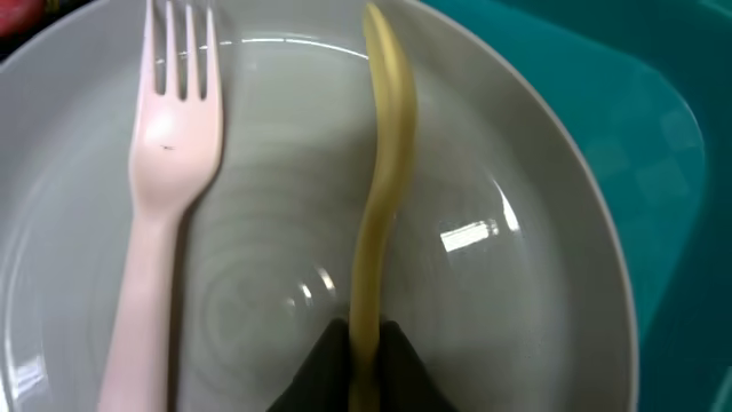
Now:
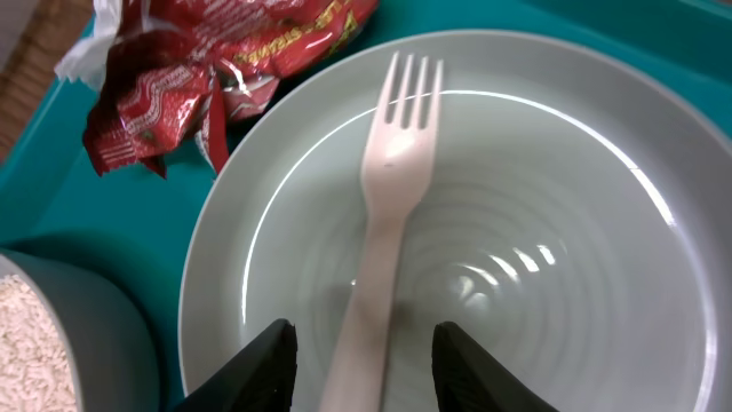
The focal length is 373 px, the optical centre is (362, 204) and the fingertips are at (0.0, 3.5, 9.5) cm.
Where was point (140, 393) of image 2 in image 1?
out of view
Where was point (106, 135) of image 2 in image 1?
out of view
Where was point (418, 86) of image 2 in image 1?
[187, 37]
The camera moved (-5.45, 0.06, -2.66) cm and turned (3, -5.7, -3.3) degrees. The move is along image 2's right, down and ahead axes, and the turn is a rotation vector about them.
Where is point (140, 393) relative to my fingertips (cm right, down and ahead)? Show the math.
Match in image 1: out of view, so can't triangulate
Depth: about 12.8 cm
Right of the camera: about -7.8 cm
Down from the camera: about 6.6 cm
Offset = (right, down, depth) - fingertips = (-7.8, 6.6, 12.8) - (0.0, 3.5, 9.5) = (-7.8, 3.1, 3.3) cm
Between the fingers? no
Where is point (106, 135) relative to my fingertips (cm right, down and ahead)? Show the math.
Match in image 1: out of view, so can't triangulate
Depth: about 12.7 cm
Right of the camera = (x - centre x) * depth / focal length = (106 - 362) * 12.7 / 373 = -8.7 cm
Down from the camera = (y - centre y) * depth / focal length = (135 - 204) * 12.7 / 373 = -2.3 cm
Offset = (right, down, depth) - fingertips = (-8.7, -2.3, 12.7) - (0.0, 3.5, 9.5) = (-8.7, -5.8, 3.2) cm
Between the fingers? no
